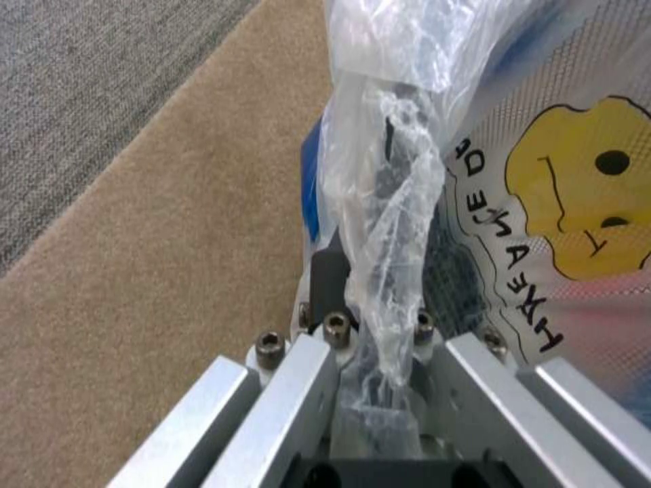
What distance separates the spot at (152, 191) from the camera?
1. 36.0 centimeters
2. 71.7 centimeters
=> 1.
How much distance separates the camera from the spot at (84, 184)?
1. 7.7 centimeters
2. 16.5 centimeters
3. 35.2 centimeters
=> 3.
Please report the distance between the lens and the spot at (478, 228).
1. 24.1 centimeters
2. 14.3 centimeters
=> 1.
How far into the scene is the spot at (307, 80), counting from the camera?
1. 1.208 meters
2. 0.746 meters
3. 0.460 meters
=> 3.
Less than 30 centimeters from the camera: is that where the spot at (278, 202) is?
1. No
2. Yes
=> 1.
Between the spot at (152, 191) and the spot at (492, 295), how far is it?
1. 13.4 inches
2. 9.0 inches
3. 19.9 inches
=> 1.
